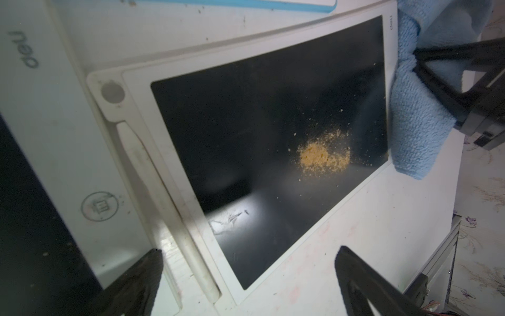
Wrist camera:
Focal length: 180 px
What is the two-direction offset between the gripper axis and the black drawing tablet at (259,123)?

Right 0.3 in and up 2.1 in.

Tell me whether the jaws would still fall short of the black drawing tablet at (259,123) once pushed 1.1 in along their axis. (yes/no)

Yes.

